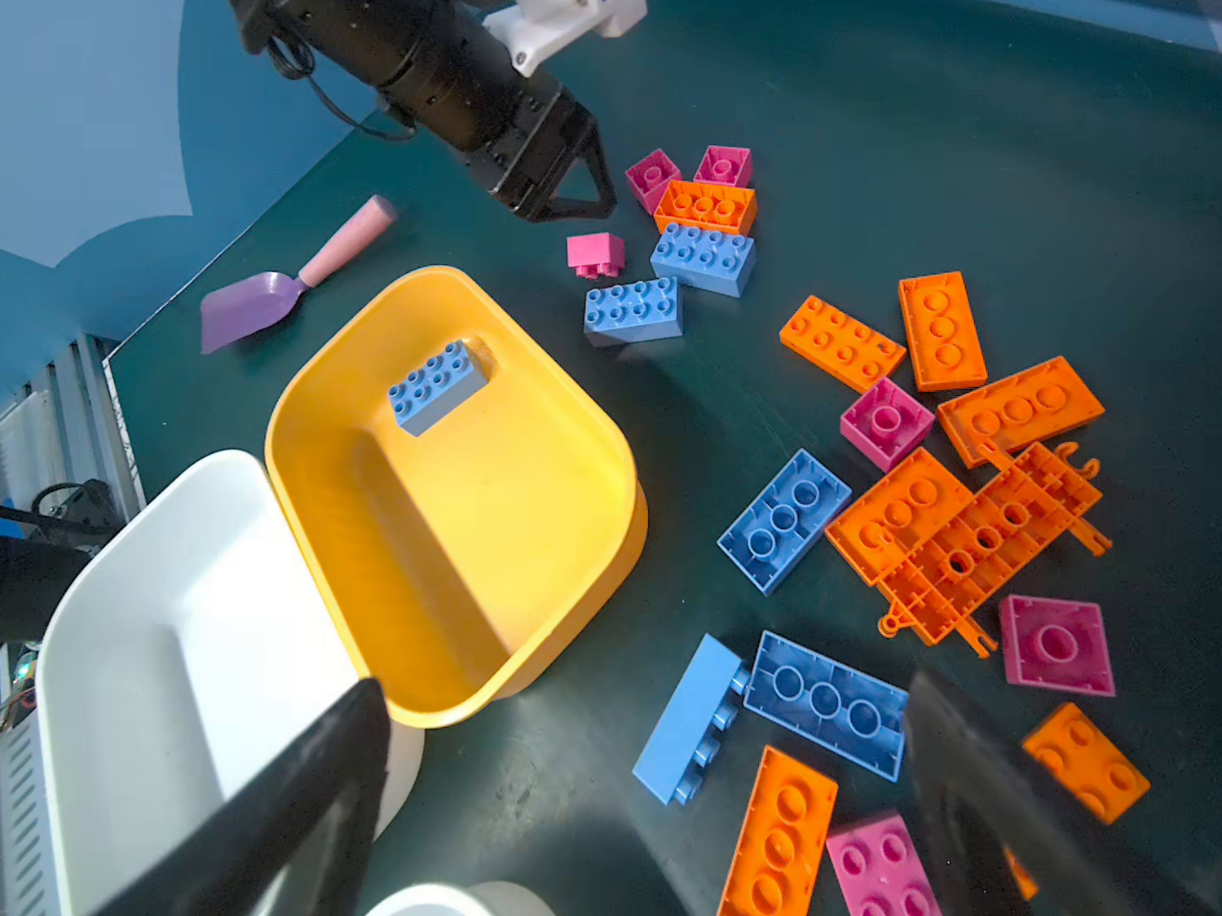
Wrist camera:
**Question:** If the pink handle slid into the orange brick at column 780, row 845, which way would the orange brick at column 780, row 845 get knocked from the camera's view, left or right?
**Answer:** Right

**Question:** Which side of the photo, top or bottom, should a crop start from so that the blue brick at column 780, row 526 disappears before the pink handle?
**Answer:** Bottom

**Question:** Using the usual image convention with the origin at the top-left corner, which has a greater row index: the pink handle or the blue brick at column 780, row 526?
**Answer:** The blue brick

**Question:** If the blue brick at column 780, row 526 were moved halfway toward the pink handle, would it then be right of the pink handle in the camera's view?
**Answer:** Yes

